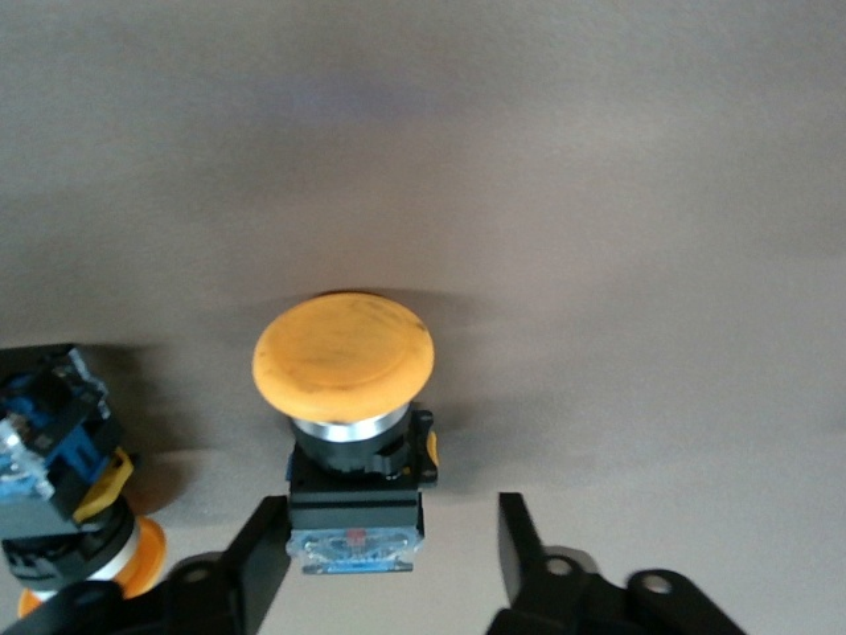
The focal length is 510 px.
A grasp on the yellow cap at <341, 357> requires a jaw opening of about 3.8 cm.
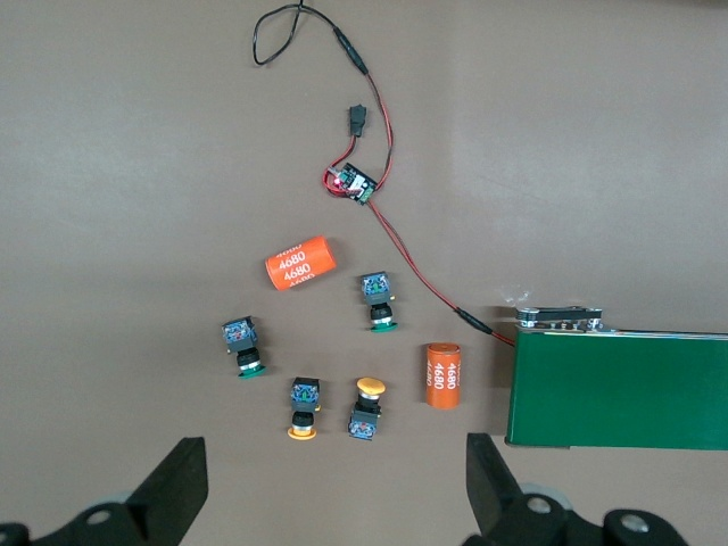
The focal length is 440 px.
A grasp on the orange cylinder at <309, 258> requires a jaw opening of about 4.5 cm.
